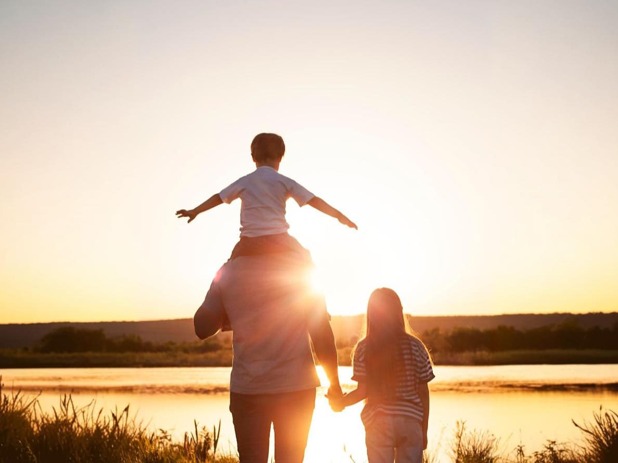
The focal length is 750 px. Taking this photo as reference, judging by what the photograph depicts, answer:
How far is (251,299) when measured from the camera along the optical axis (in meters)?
3.98

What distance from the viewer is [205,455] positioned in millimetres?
9531

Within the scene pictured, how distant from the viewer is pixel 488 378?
2983 cm

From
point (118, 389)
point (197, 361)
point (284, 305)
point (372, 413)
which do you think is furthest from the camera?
point (197, 361)

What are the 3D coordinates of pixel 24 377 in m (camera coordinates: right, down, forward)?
(-13.53, 6.96, 35.83)

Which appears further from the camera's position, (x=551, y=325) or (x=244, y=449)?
(x=551, y=325)

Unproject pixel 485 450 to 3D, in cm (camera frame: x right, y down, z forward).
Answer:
(239, 296, 1017)

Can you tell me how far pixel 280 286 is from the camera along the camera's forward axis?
397 centimetres

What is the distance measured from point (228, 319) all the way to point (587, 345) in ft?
160

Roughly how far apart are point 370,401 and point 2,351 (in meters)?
58.1

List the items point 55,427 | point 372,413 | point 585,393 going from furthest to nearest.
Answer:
point 585,393, point 55,427, point 372,413

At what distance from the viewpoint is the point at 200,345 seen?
57.8 meters

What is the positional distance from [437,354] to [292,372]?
45.3 m

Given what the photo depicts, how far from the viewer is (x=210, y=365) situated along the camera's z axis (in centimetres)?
4951

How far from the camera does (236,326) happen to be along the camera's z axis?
405 centimetres

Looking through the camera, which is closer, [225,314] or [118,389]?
[225,314]

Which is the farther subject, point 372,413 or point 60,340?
point 60,340

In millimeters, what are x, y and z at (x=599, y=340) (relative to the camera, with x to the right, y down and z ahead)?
(18888, 7079, 48795)

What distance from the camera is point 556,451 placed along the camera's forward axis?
10963mm

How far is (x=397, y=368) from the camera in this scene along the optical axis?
6136 millimetres

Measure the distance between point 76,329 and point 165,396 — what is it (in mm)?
37686

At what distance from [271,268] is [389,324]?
253cm

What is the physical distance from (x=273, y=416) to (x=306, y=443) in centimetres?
26
